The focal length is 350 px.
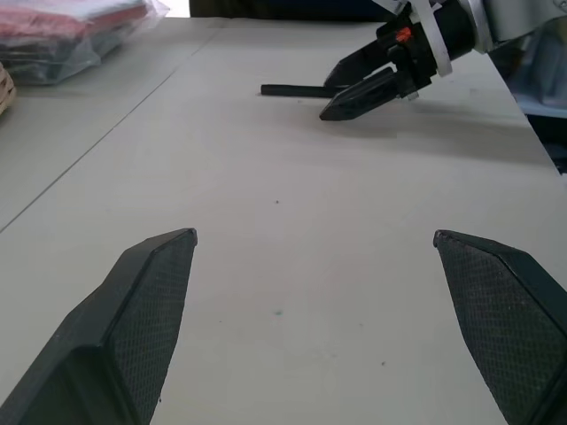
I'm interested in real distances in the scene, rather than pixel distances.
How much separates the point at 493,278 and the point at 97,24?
1.489 feet

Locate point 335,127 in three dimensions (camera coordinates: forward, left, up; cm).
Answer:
(31.5, -4.7, 7.8)

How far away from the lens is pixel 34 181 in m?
0.272

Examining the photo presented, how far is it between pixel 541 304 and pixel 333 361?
0.111 metres

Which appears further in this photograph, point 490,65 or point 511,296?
point 490,65

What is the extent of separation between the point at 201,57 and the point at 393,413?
1.532 feet

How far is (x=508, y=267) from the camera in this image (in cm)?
7.1

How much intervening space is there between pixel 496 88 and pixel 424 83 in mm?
144

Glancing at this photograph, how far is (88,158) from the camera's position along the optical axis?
0.952 ft

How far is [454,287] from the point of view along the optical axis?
0.092 meters

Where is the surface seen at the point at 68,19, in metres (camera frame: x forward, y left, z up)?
(0.359, 0.223, 0.202)

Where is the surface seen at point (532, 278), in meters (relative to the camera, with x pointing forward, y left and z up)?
(0.068, -0.049, -0.013)

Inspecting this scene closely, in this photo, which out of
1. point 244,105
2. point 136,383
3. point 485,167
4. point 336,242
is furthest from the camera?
point 244,105

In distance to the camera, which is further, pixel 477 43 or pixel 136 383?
pixel 477 43

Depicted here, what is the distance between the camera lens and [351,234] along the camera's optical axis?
0.218 meters

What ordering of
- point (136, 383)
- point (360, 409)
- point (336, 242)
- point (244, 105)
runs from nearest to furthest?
point (136, 383)
point (360, 409)
point (336, 242)
point (244, 105)

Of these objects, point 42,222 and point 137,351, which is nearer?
point 137,351

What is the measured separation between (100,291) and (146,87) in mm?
389

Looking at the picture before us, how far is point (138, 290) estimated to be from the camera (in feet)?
0.216

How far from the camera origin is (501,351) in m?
0.073

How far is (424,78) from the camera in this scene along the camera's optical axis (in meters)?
0.293

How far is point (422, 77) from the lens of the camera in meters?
0.293

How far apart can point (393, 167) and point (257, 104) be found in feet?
0.522
